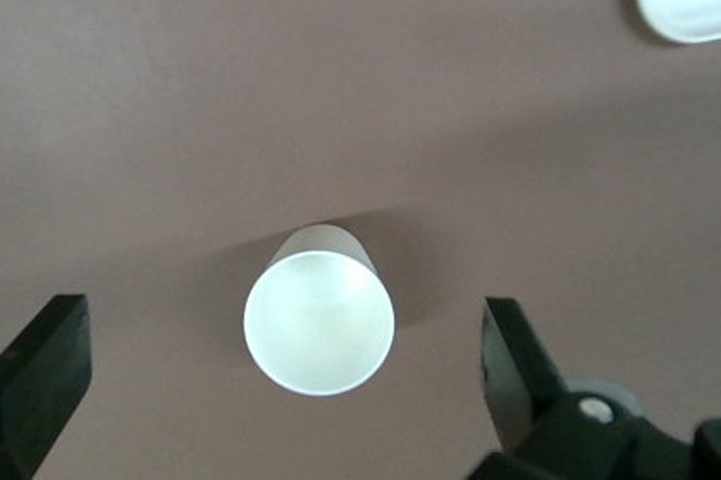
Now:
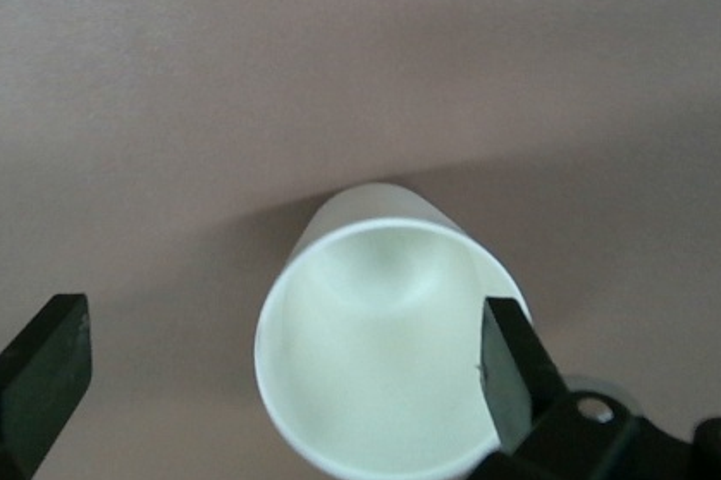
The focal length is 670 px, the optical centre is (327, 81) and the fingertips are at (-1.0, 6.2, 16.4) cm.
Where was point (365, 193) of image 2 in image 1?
[314, 231]
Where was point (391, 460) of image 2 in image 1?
[325, 384]
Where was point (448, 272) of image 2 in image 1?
[361, 282]
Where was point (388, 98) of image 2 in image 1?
[328, 172]
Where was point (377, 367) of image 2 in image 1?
[317, 336]
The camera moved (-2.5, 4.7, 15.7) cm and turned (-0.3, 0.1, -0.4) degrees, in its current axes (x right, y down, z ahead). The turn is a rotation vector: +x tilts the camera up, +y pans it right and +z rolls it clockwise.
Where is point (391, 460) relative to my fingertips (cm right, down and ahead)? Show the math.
Match in image 1: (325, 384)
Lens distortion: small
Without the rotation = (325, 384) rotated by (0.3, -0.1, 0.4) degrees = (322, 380)
Disparity in y = 380 − 460 = -80 px
Pixels from centre = 380 − 81 = 299 px
Depth = (focal length × move down − pixels from centre × move ahead) / disparity = (670 × 4.7 − 299 × 15.7) / (-80) = (3149 − 4694.3) / (-80) = -1545.3 / (-80) = 19.3 cm
Right of the camera ≈ 1.9 cm
Down from the camera ≈ 11.1 cm
From the fingertips = (right, down, depth) − fingertips = (1.9, 11.1, 19.3) − (-1.0, 6.2, 16.4) = (2.9, 4.9, 2.9) cm
Between the fingers? no
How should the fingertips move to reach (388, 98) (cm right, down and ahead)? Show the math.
Match in image 1: (328, 172)
Lens distortion: small
Without the rotation = (328, 172) rotated by (0.3, -0.1, 0.4) degrees = (326, 168)
Disparity in y = 168 − 98 = 70 px
Pixels from centre = 168 − 81 = 87 px
Depth = (focal length × move down − pixels from centre × move ahead) / disparity = (670 × 4.7 − 87 × 15.7) / 70 = (3149 − 1365.9) / 70 = 1783.1 / 70 = 25.5 cm
Right of the camera = (x − centre x) × depth / focal length = (388 − 327) × 25.5 / 670 = 2.3 cm
Down from the camera = (y − centre y) × depth / focal length = (98 − 81) × 25.5 / 670 = 0.6 cm
From the fingertips = (right, down, depth) − fingertips = (2.3, 0.6, 25.5) − (-1.0, 6.2, 16.4) = (3.3, -5.6, 9.1) cm
Between the fingers? no
